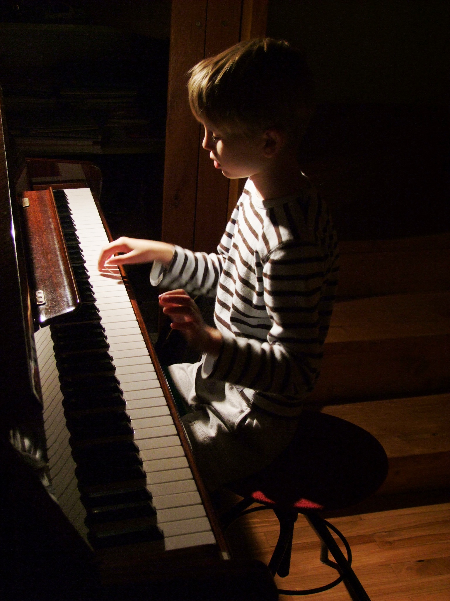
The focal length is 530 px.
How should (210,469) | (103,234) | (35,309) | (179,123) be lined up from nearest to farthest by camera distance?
(35,309) → (210,469) → (103,234) → (179,123)

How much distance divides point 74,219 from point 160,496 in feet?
3.16

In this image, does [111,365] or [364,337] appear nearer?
[111,365]

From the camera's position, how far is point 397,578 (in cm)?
171

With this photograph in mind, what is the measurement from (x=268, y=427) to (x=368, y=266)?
1.35m

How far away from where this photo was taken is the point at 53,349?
1.06m

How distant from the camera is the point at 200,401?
1251mm

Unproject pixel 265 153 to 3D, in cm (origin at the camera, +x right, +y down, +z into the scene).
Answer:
(8, -28, 102)

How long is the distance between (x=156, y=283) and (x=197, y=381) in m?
0.28

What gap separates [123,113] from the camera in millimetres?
2178

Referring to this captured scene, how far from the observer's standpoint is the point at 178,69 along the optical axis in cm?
183

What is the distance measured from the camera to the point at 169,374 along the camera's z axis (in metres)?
1.42

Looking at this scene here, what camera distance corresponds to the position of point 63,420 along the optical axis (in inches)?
35.9

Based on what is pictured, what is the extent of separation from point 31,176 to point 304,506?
4.05 ft

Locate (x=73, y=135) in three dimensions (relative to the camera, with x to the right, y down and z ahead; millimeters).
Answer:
(-588, -642, 2070)

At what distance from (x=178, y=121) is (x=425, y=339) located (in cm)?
122

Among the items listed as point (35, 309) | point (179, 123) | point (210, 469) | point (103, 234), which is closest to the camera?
point (35, 309)

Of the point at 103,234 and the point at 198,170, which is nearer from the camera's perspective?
the point at 103,234

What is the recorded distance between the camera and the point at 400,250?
2.33m

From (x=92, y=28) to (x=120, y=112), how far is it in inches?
12.5

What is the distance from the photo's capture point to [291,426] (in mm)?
1148

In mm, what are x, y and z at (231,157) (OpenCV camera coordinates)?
(12, -278, 1037)
